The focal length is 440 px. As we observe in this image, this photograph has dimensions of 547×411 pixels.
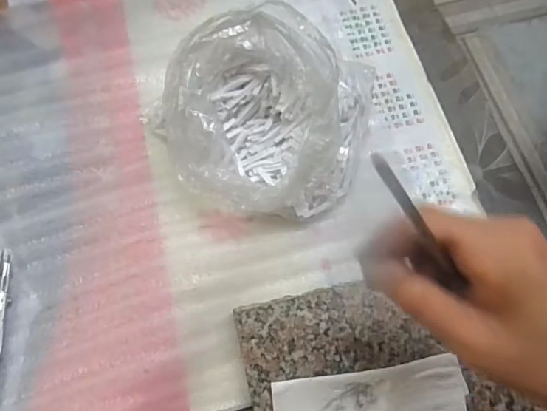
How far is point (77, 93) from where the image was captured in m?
0.40

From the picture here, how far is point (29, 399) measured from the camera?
317 mm

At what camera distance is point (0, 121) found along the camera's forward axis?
0.38 m

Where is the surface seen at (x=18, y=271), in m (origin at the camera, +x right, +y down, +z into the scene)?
(-0.210, 0.055, 0.353)

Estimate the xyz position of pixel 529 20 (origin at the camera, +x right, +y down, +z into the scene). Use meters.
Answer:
(0.265, -0.192, 0.468)

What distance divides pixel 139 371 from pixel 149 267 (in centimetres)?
7.6

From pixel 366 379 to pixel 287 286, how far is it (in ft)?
0.29

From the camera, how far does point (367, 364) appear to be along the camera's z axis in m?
0.32

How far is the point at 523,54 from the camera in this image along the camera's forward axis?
45.6cm

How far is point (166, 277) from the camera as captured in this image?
1.122 feet

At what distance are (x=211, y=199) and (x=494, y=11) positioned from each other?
0.36 metres

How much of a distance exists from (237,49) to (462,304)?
27.2 cm

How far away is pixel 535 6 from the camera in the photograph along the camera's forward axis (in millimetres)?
469

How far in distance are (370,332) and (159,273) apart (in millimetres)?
165

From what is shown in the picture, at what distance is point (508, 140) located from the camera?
0.42 m

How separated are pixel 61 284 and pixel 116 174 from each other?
0.10 meters

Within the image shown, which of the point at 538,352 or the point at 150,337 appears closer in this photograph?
the point at 538,352

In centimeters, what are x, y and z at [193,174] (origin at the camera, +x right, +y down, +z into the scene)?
(-6.2, -2.4, 33.6)

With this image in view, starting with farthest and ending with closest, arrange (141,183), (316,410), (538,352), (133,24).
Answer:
(133,24) > (141,183) > (316,410) > (538,352)

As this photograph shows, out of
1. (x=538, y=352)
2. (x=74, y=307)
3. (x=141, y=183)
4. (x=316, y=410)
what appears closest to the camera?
(x=538, y=352)

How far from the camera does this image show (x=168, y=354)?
326 millimetres

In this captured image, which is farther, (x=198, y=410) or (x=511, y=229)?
(x=198, y=410)

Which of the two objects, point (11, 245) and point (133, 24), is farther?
point (133, 24)
